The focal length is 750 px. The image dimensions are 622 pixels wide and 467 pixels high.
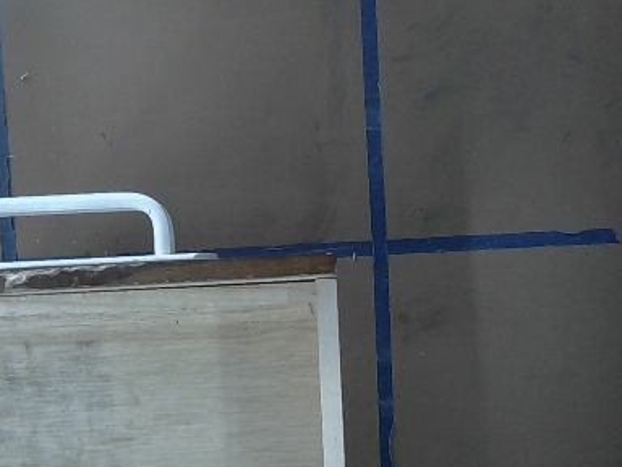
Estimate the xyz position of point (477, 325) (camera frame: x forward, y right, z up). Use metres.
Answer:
(0.491, 0.109, -0.060)

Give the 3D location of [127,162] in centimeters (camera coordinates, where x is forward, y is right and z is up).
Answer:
(49.5, -12.0, 4.6)

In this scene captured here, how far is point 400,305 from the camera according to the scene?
1.614 ft

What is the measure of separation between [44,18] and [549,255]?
360 mm

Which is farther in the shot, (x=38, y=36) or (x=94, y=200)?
(x=38, y=36)

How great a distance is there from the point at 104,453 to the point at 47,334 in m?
0.067

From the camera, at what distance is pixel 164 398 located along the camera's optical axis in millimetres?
377

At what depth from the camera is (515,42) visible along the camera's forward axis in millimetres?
488

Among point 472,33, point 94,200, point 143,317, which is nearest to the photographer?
point 94,200

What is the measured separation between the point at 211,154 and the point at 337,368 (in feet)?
0.686

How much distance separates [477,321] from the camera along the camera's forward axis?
0.491 m

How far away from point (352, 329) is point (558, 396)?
14.3 centimetres

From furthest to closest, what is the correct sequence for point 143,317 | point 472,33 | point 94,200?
point 472,33
point 143,317
point 94,200

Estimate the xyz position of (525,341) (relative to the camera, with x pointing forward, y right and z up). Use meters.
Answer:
(0.491, 0.141, -0.071)

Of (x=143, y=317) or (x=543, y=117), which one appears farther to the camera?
(x=543, y=117)

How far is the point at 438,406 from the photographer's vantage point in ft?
1.616

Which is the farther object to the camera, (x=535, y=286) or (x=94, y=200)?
(x=535, y=286)

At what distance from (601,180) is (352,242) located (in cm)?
16.5

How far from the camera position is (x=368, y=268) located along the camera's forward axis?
0.492 m

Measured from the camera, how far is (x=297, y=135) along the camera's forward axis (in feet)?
1.613

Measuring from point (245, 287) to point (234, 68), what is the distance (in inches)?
7.92

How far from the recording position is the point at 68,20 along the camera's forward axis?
494mm

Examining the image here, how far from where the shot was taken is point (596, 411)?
0.490 metres
